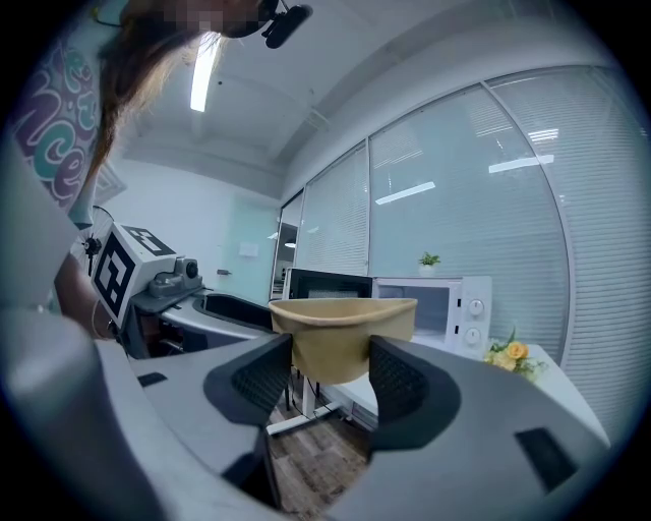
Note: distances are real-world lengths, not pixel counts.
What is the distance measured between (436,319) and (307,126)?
2.937 metres

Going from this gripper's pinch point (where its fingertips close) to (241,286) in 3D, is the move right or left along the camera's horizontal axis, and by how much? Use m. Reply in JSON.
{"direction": "left", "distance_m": 1.376}

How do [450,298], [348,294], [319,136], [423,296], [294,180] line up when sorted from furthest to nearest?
[294,180]
[319,136]
[423,296]
[348,294]
[450,298]

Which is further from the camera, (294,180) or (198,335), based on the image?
(294,180)

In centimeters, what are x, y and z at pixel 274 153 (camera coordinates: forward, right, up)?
(253.0, -104.3, 207.1)

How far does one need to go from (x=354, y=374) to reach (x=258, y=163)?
3.425 m

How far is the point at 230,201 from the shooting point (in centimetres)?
223.2

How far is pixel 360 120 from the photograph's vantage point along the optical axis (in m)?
1.303

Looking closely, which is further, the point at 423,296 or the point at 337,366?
the point at 423,296

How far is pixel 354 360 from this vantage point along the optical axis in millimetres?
91

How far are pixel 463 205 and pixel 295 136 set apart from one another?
278.0 cm

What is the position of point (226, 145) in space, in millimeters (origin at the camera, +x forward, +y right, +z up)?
(2166, -1910, 2163)

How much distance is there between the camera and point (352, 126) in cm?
139.3

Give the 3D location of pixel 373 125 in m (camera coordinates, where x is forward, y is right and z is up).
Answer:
(1.145, 0.431, 1.271)

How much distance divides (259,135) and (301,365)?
329.9 cm

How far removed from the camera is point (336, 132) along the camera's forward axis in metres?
1.638

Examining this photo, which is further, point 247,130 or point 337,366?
point 247,130

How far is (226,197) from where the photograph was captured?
219.4 cm

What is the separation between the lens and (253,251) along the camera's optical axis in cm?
240.5

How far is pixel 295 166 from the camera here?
2484mm

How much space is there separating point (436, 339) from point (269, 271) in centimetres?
251.4

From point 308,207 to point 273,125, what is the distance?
168.1 centimetres

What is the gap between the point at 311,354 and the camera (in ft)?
0.300

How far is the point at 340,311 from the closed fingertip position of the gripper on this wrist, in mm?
63

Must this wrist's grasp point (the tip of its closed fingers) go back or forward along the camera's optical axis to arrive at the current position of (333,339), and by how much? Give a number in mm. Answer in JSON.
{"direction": "back", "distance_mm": 19}

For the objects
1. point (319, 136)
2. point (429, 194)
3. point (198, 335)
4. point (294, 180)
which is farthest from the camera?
point (294, 180)

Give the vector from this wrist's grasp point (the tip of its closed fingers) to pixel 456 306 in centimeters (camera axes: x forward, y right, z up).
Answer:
(25.4, 37.9, -8.3)
